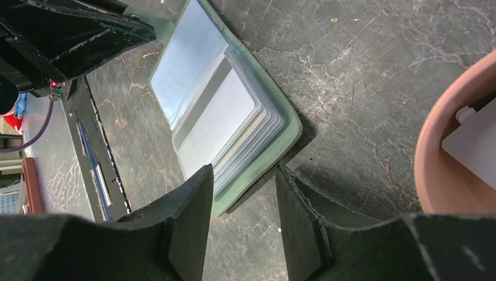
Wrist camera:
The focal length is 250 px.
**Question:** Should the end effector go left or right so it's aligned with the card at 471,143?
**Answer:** Right

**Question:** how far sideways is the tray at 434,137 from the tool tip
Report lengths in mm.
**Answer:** 61 millimetres to the right

